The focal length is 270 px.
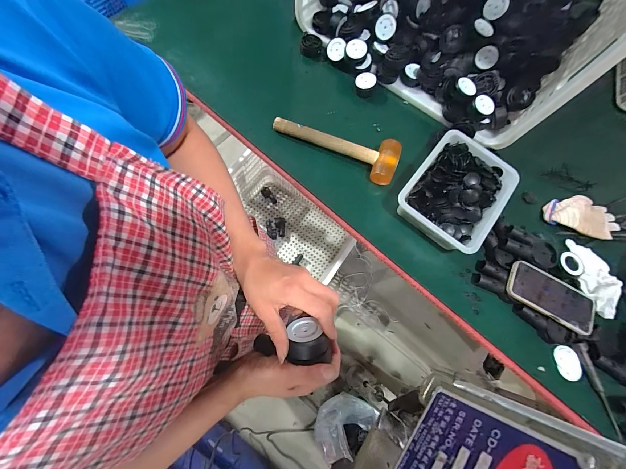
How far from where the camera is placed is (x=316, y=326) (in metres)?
0.33

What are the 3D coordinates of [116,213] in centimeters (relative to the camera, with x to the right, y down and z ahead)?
(-12.7, -1.4, 17.3)

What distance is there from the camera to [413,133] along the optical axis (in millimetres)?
653

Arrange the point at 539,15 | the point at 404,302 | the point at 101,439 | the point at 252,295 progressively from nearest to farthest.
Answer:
the point at 101,439 < the point at 252,295 < the point at 539,15 < the point at 404,302

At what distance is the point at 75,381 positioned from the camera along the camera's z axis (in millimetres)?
154

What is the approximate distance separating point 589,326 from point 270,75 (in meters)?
0.87

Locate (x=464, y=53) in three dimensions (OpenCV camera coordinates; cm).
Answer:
(35.6, -42.6, 62.8)

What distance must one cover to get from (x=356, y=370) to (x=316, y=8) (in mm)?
855

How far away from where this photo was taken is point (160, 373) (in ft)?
0.70

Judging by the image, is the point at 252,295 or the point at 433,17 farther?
the point at 433,17

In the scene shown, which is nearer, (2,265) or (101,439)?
(2,265)

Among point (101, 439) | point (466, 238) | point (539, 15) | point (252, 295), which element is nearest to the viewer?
point (101, 439)

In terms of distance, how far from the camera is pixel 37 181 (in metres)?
0.14

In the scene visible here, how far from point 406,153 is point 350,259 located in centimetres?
84.8

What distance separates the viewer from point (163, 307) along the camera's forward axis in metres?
0.21

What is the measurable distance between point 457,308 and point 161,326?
0.53m

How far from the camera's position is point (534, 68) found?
0.64 meters

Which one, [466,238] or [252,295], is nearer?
[252,295]

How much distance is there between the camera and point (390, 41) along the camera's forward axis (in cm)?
66.1

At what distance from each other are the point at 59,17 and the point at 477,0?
0.82m

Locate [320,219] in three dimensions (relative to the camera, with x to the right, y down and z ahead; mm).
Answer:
(42, -81, 1463)

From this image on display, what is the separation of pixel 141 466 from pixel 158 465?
0.054 feet

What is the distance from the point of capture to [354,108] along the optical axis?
0.65m
